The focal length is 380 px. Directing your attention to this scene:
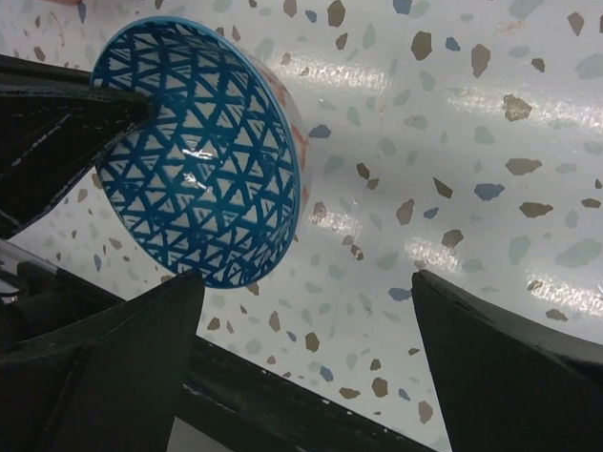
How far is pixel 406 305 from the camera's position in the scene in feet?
0.981

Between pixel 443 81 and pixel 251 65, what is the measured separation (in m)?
0.182

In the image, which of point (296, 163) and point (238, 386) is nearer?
point (296, 163)

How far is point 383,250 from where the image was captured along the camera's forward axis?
300 mm

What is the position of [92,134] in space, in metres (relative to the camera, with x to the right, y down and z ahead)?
(-0.096, -0.042, 0.174)

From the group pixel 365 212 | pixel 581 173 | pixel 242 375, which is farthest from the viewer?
pixel 242 375

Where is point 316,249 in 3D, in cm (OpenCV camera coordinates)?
(1.3, 2.0, 32.5)

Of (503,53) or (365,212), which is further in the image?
(365,212)

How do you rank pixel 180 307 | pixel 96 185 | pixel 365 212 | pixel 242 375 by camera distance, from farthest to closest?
pixel 96 185 > pixel 242 375 > pixel 365 212 > pixel 180 307

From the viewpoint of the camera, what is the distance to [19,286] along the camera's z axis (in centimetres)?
48.8

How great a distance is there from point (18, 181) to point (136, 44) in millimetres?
76

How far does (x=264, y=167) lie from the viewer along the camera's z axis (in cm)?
20.0

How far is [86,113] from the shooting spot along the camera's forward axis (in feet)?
0.546

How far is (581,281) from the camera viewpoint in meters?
0.245

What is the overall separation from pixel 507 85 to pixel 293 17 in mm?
169

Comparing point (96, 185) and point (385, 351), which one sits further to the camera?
point (96, 185)

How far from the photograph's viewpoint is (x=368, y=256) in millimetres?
306

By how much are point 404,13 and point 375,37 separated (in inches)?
0.96

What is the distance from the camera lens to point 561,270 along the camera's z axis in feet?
0.816

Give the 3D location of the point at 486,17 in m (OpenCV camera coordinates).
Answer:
(0.122, -0.137, 0.244)

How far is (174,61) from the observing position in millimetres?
172

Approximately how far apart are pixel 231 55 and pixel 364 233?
185 millimetres

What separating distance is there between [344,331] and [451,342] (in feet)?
0.747
